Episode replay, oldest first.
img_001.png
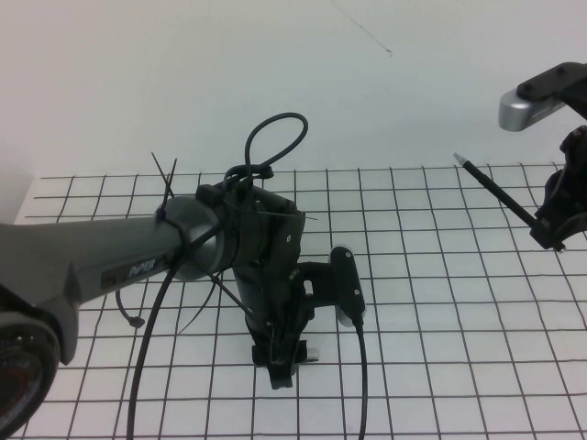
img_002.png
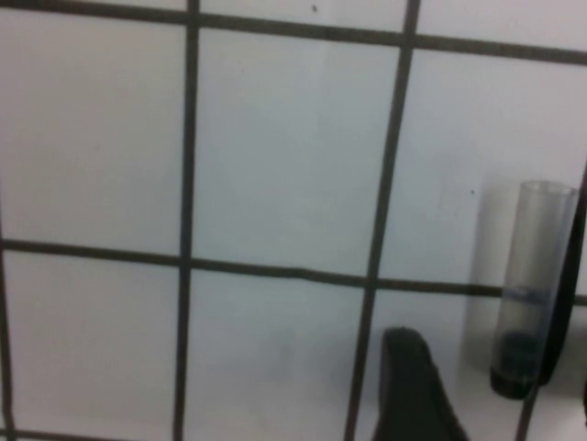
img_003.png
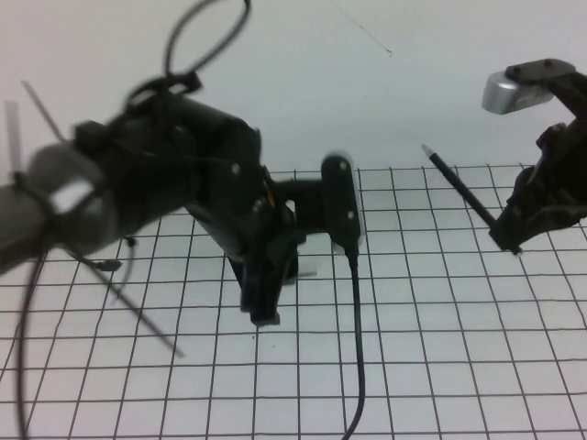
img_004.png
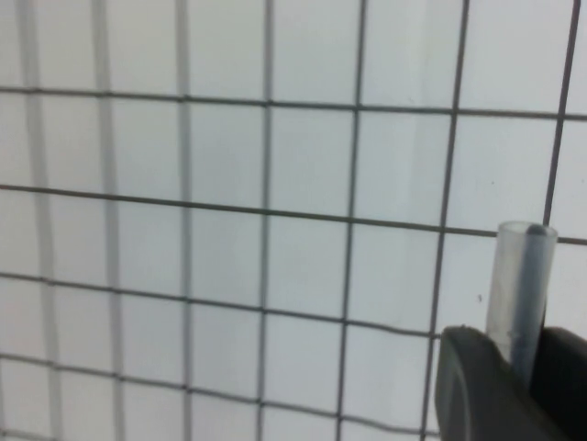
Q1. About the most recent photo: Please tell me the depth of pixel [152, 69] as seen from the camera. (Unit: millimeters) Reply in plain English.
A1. About 382 mm.

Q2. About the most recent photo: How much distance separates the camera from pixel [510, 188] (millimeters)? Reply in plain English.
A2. Maybe 332 mm.

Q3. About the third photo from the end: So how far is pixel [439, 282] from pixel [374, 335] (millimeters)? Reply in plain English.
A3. Just about 33 mm.

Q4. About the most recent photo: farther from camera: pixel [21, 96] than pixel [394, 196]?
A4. Yes

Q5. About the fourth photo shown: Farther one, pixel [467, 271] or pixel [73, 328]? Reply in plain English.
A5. It would be pixel [73, 328].

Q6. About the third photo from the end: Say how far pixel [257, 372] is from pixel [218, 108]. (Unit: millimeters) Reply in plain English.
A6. roughly 105 mm

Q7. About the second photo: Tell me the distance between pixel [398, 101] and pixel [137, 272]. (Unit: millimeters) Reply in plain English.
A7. About 118 mm.

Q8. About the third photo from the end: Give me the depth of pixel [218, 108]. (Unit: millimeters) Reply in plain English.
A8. It's roughly 201 mm from the lens.

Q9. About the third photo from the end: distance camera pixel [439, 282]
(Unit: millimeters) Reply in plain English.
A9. 213 mm, roughly.

